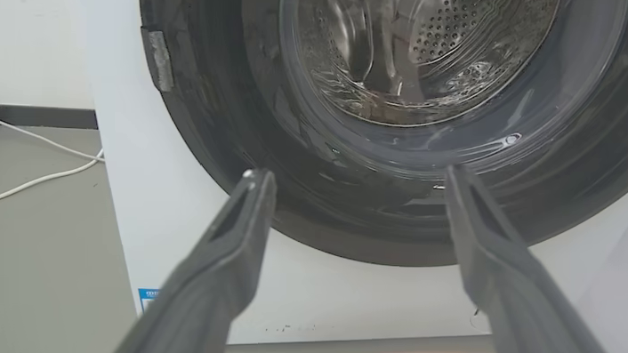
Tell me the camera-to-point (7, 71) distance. I'd estimate 1.025 m.
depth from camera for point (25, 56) It's roughly 1.007 m from the lens.
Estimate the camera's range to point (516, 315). Roughly 0.065 m.
